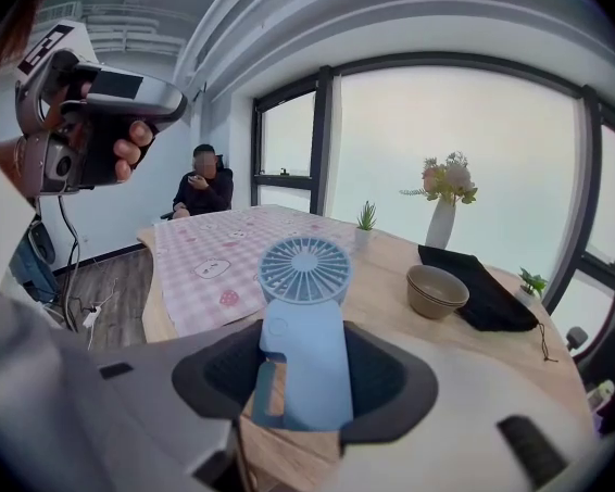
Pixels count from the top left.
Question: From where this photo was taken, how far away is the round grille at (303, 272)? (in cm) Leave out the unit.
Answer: 10.9

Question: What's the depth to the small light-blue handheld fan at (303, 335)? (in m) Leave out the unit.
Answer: 0.084

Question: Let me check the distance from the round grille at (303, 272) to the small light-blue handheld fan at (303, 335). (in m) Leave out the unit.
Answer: 0.040

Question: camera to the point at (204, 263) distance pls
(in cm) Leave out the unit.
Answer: 36.1

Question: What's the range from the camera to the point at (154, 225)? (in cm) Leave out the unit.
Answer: 58.0

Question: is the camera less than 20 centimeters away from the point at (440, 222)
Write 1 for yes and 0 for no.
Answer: 0

